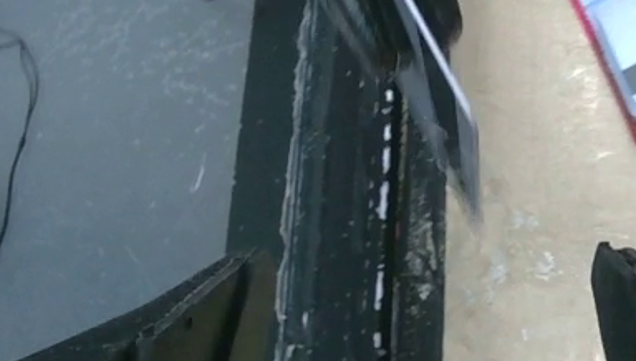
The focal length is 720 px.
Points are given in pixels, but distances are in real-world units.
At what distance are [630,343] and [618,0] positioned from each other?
22.5cm

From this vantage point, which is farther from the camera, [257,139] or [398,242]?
[257,139]

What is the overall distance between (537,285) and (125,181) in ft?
1.01

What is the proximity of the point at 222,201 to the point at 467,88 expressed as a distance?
0.17 metres

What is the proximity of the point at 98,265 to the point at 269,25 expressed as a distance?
0.20 m

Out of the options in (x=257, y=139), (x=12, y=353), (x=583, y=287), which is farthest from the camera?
(x=12, y=353)

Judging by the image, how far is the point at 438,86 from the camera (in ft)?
0.41

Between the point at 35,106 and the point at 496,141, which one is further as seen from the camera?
the point at 35,106

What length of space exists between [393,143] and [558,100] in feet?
0.31

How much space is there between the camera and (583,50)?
0.32 meters

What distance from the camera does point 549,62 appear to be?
12.98 inches

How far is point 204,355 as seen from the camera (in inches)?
4.43

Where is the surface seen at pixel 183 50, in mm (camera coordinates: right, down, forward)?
(-90, -89, 507)

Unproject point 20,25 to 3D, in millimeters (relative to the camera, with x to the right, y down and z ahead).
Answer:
(-256, -137, 669)

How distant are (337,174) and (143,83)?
0.20 m

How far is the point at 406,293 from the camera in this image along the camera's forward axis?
36.5 cm

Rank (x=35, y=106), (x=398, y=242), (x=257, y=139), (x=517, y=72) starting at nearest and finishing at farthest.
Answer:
(x=517, y=72) → (x=398, y=242) → (x=257, y=139) → (x=35, y=106)

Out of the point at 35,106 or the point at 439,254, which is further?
the point at 35,106

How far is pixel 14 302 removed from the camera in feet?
1.91

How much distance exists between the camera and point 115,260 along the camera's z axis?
1.679 feet

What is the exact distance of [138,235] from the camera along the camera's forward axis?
1.644ft

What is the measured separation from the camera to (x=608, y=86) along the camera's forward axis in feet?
1.00

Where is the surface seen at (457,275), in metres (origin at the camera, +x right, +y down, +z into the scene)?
(0.068, 0.046, 0.346)
